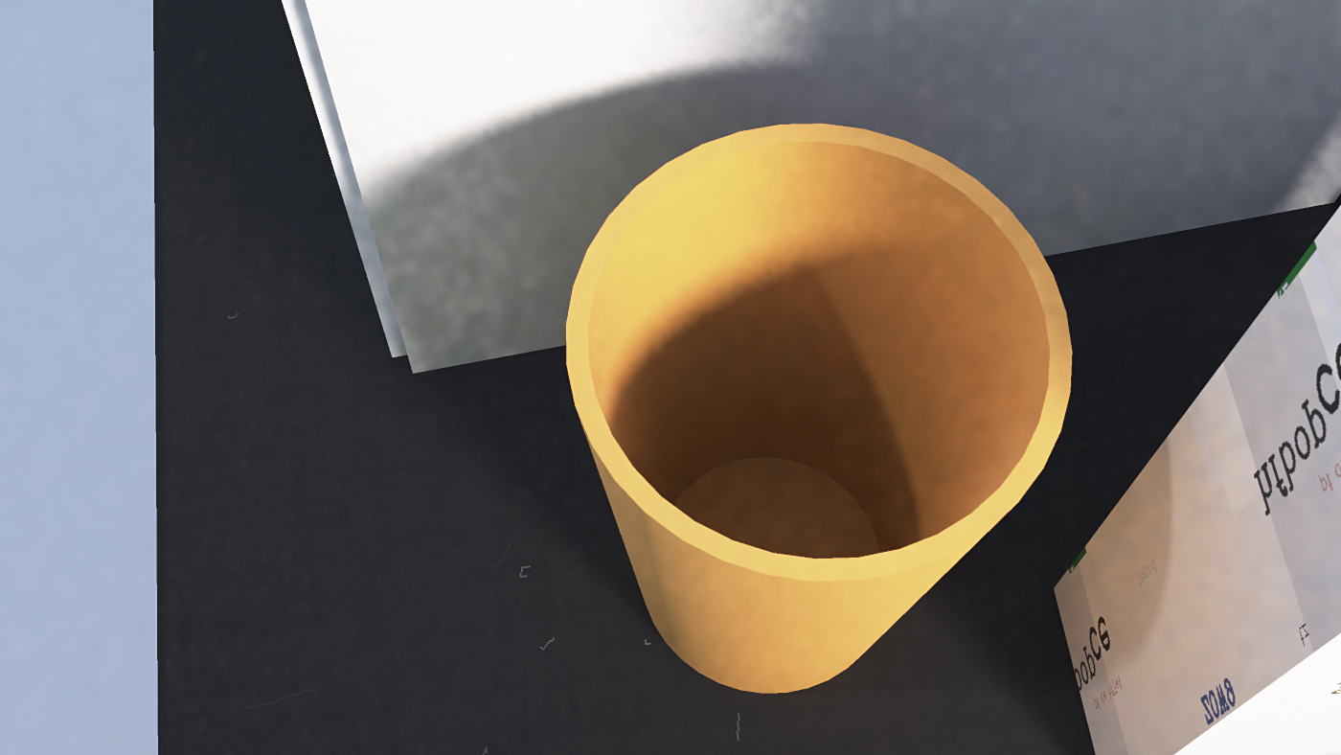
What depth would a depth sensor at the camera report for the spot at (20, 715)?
102.8 cm
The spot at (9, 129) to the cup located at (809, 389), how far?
103.8 cm
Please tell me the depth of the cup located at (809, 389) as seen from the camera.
30.1 cm
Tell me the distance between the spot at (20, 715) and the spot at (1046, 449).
93.9 cm
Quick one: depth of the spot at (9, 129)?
119.8 cm
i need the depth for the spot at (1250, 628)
22.9 cm
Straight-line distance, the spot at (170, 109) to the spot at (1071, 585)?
20.9 cm
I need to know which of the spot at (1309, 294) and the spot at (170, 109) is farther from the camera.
the spot at (170, 109)
